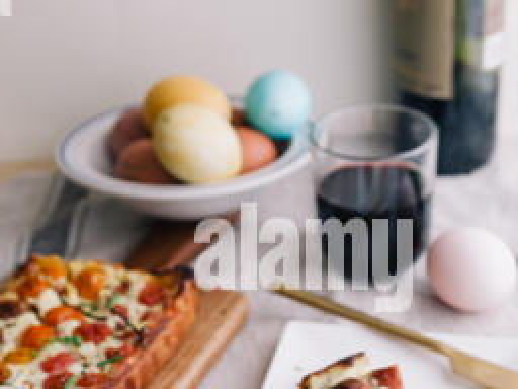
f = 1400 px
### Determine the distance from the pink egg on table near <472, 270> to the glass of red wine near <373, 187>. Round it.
8 cm.

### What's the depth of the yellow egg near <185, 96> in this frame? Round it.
92 cm.

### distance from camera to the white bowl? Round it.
88 cm.

